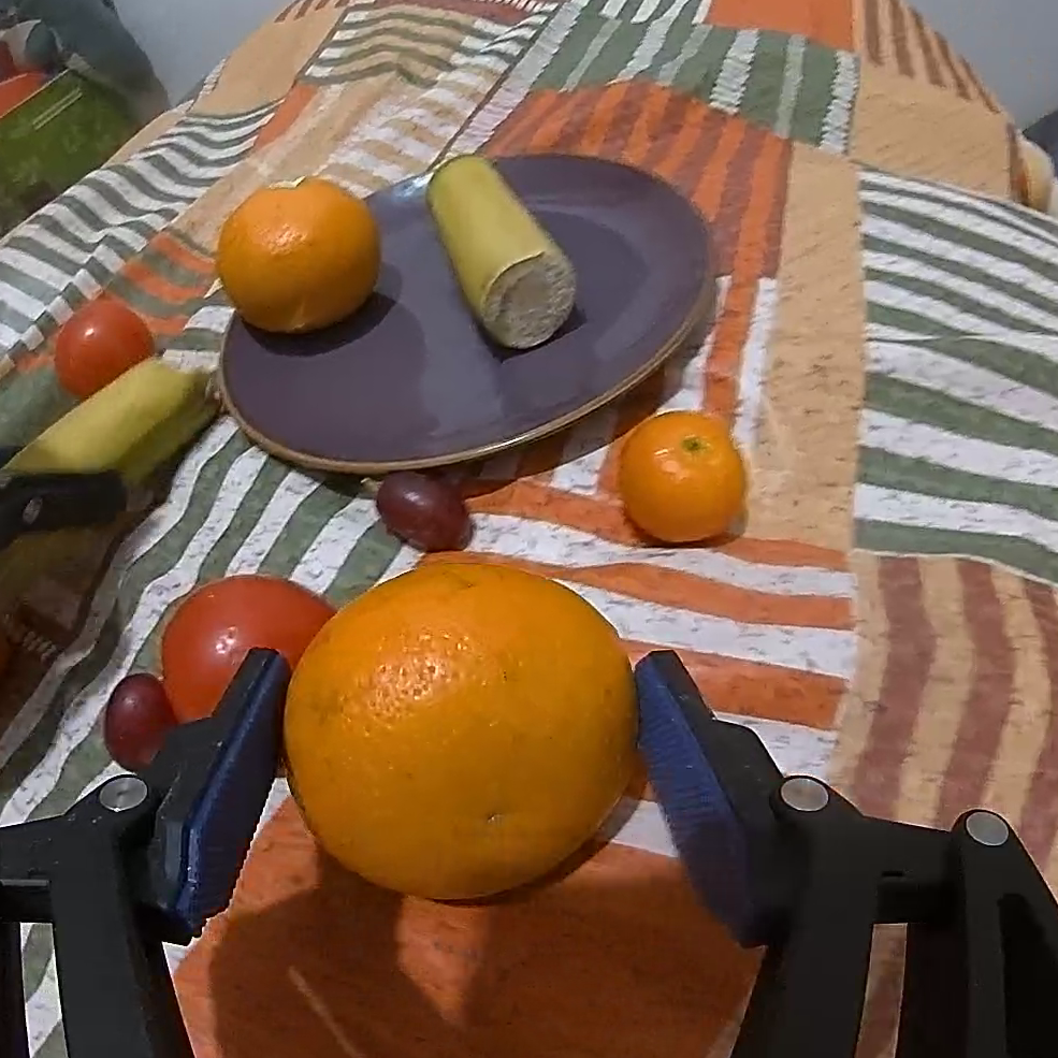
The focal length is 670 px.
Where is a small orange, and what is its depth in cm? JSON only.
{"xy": [682, 470], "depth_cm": 15.6}
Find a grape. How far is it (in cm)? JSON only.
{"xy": [420, 509], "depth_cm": 17.9}
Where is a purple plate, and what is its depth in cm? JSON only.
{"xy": [402, 382], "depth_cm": 23.2}
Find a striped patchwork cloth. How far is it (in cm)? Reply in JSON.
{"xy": [993, 587], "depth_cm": 13.2}
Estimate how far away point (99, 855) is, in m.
0.061
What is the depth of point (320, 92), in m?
0.414
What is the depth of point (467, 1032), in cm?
9.9
